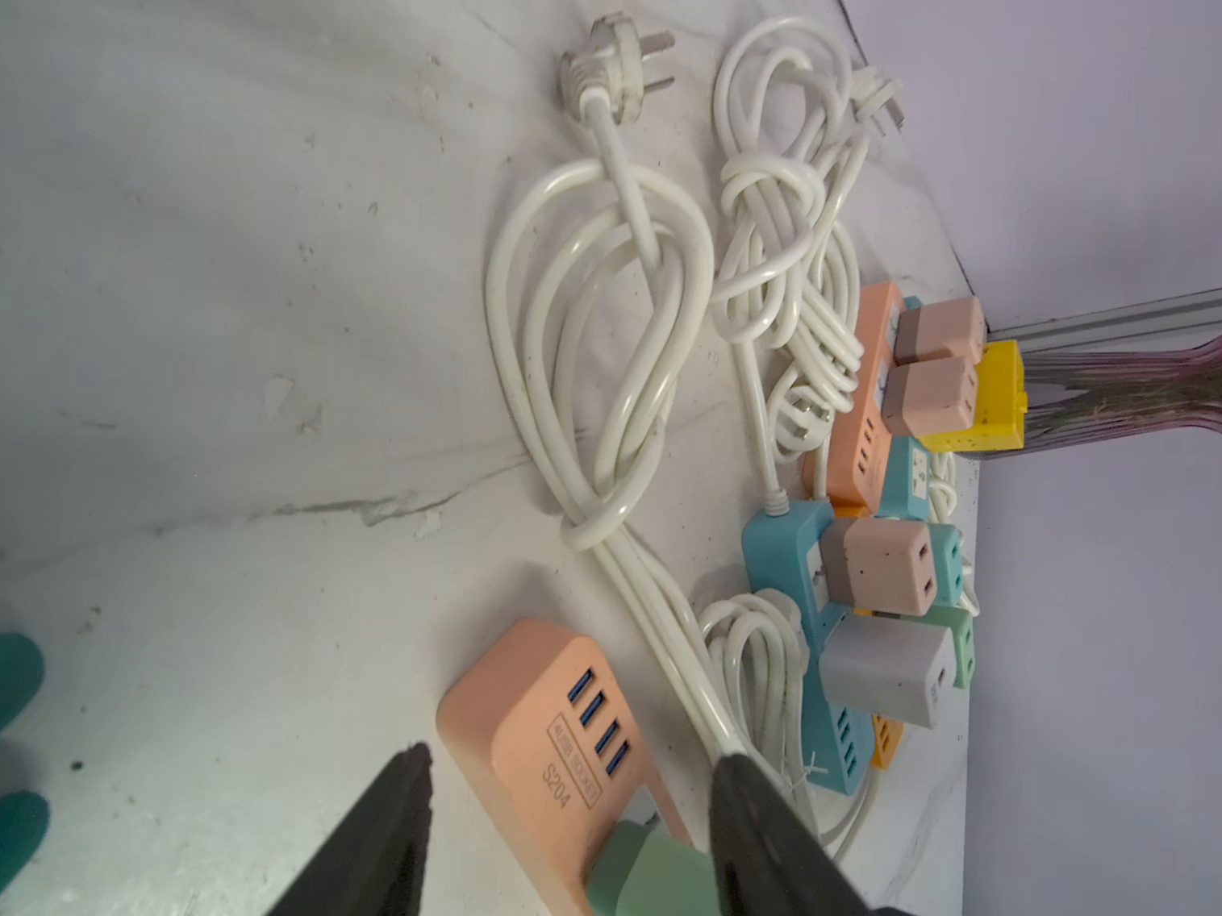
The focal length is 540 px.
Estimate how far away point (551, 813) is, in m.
0.17
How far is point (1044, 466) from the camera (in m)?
0.67
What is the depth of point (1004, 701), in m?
0.62
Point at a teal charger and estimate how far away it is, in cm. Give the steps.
Position in the image: (782, 555)
Endpoints: (784, 514), (836, 791)
Span in pixels = √((836 - 784)² + (791 - 514)²) = 282 px
Actual span ≈ 15.8 cm
Distance from the camera = focal length × actual span / span in pixels = 540 × 15.8 / 282 = 30.3 cm
